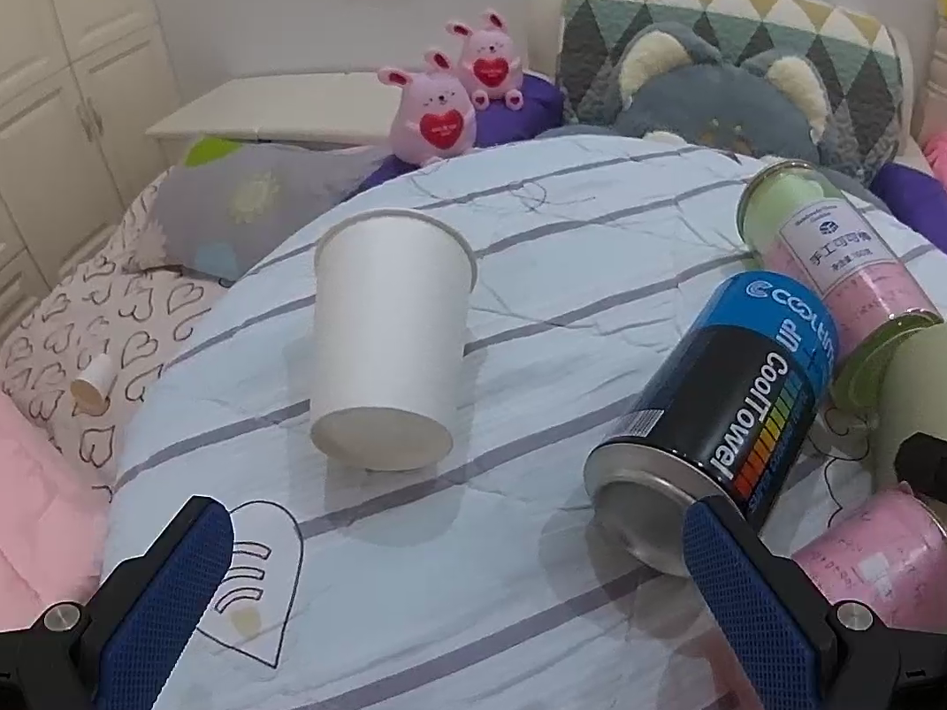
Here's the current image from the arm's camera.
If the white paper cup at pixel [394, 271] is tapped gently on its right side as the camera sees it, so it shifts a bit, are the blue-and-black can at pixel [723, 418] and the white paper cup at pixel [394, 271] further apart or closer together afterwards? further apart
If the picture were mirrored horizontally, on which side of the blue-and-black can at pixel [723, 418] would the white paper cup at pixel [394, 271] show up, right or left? right
